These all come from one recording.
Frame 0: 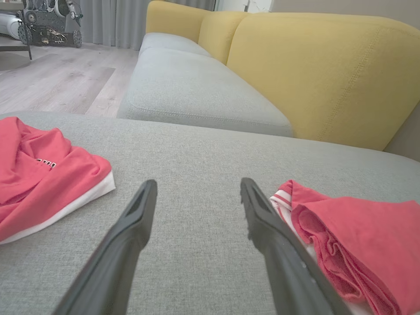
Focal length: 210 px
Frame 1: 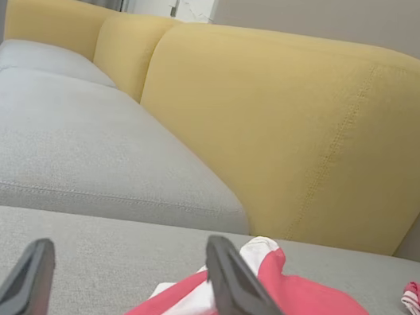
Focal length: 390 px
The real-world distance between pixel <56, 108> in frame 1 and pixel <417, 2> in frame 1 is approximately 34.5 in.
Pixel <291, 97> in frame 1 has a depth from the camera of 33.1 in.
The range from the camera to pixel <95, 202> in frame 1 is 24.6 in.
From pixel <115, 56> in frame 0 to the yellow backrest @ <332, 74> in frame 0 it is 104.7 in.
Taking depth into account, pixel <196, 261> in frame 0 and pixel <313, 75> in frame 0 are 28.9 in apart.
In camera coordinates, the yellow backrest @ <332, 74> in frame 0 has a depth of 25.7 in.
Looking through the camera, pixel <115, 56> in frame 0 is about 102.0 in away.
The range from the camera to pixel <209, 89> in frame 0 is 28.6 in.
